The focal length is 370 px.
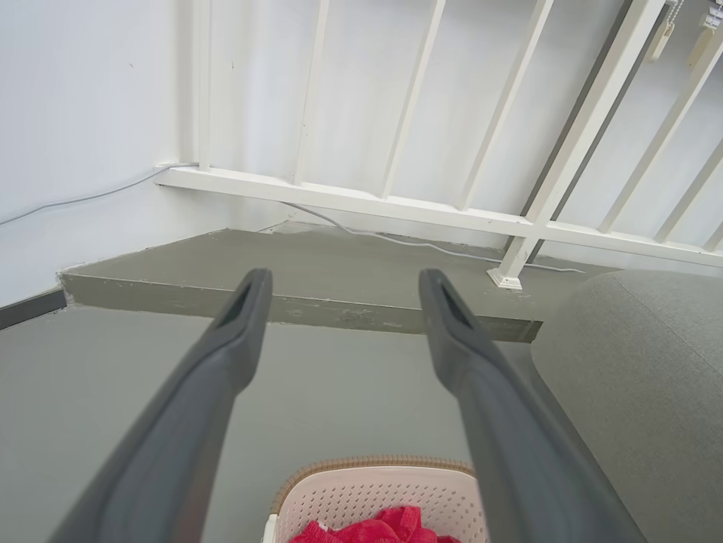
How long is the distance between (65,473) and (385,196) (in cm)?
71.7

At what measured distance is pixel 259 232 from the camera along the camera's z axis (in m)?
0.94

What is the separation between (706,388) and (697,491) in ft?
0.39

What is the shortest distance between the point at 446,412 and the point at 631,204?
75.9 centimetres

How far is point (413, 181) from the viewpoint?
3.329 ft

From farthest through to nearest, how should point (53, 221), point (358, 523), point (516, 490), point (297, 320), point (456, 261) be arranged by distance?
point (456, 261) → point (297, 320) → point (53, 221) → point (358, 523) → point (516, 490)

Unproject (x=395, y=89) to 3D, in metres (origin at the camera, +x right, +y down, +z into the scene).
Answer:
(0.082, -0.438, 0.885)

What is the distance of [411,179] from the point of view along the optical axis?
3.317 ft

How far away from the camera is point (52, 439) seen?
1.609 feet

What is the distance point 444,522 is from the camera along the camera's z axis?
50.8cm

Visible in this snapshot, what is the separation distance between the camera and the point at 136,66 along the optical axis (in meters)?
0.57

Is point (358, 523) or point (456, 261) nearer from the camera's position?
point (358, 523)

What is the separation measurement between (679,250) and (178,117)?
4.113ft

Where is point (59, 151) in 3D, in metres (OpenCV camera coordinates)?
(-0.482, -0.191, 0.539)

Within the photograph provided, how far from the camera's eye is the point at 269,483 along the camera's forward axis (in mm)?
531

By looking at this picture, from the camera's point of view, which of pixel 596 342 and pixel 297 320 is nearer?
pixel 596 342

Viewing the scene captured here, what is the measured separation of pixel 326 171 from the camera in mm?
972

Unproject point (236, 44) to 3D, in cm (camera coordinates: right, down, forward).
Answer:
(-24.4, -44.7, 69.2)

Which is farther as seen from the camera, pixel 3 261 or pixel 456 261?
pixel 456 261

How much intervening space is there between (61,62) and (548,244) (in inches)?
48.40

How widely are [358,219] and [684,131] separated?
2.680 ft

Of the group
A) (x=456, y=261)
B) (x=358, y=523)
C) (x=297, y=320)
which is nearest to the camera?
(x=358, y=523)

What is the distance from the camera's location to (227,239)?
2.887 ft
